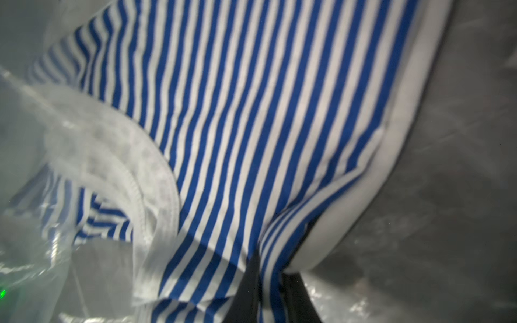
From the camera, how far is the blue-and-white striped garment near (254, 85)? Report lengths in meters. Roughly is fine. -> roughly 0.09 m
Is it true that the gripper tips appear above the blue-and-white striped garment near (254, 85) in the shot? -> no
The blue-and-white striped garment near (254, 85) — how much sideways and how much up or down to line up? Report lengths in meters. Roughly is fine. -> left: 0.01 m, then up: 0.08 m
